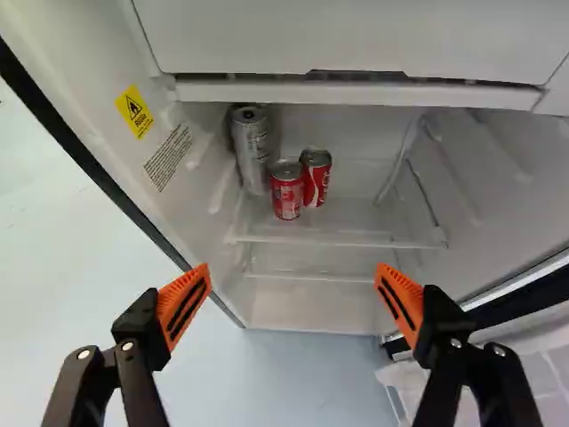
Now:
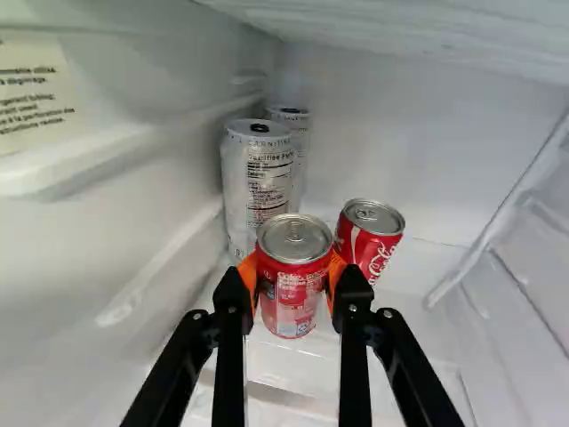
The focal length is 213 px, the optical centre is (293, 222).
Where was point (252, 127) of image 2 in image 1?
[245, 115]
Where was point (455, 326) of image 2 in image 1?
[390, 210]
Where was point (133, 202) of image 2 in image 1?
[209, 166]
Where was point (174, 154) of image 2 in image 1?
[215, 141]
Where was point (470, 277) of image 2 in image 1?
[397, 178]
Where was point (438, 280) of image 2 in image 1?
[381, 184]
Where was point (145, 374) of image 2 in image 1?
[224, 241]
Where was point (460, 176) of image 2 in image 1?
[378, 113]
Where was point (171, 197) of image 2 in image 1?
[218, 161]
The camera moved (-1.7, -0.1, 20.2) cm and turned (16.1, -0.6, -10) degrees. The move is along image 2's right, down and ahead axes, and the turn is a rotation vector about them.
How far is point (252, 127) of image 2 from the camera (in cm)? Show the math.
Same point in image 1: (245, 115)
Lens distortion: small
With the camera's turn undone = (245, 115) rotated by (-16.1, 0.6, 10) degrees = (264, 176)
Disparity in y = 176 - 127 = 49 px
Pixels from centre = 176 - 222 = -46 px
Depth = (focal length · move down - pixels from centre · move ahead) / disparity = (213 · (-0.1) - (-46) · 20.2) / 49 = (-21.3 - (-929.2)) / 49 = 907.9 / 49 = 18.5 cm
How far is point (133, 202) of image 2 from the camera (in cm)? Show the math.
Same point in image 1: (209, 166)
Lens distortion: small
With the camera's turn undone = (209, 166) rotated by (-16.1, 0.6, 10) degrees = (220, 214)
Disparity in x = 220 - 133 = 87 px
Pixels from centre = 220 - 293 = -73 px
Depth = (focal length · move right - pixels from centre · move ahead) / disparity = (213 · (-1.7) - (-73) · 20.2) / 87 = (-362.1 - (-1474.6)) / 87 = 1112.5 / 87 = 12.8 cm
